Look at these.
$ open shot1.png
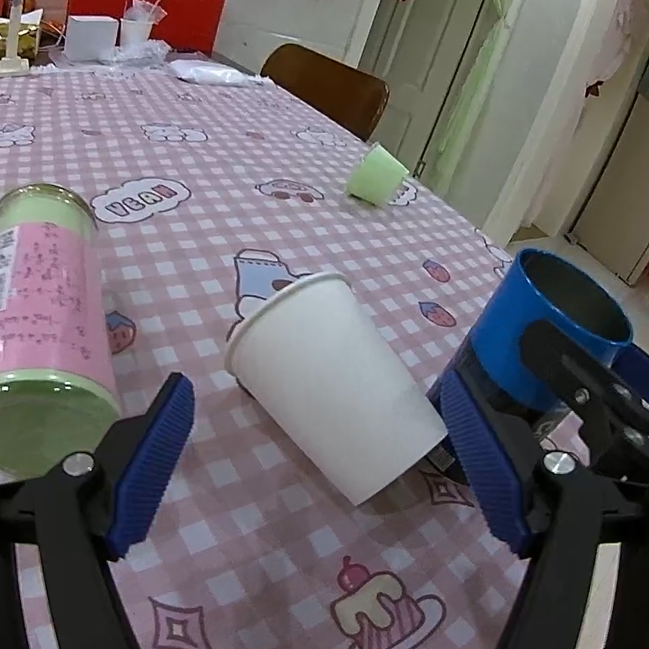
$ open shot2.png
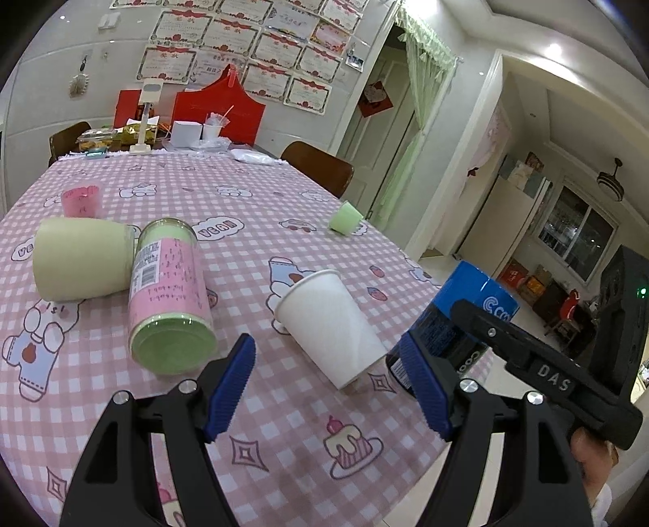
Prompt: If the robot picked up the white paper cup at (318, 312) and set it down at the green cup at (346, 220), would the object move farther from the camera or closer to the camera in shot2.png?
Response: Farther

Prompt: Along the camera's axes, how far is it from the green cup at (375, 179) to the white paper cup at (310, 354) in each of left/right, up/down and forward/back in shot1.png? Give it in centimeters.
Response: Left: 6.3 cm, down: 12.2 cm, back: 25.8 cm

